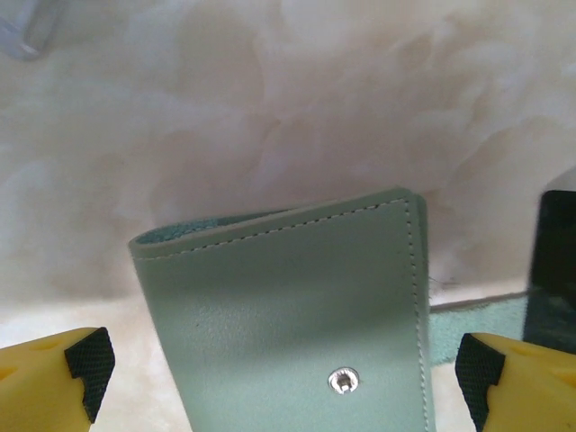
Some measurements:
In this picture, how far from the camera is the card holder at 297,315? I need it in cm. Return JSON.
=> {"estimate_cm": 9.3}
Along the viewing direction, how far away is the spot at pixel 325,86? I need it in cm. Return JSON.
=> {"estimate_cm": 9.0}
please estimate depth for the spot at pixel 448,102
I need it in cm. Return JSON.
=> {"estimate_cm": 9.2}
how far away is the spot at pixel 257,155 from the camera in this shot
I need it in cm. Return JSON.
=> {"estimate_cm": 9.5}
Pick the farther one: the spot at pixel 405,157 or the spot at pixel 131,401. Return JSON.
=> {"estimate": "spot at pixel 131,401"}
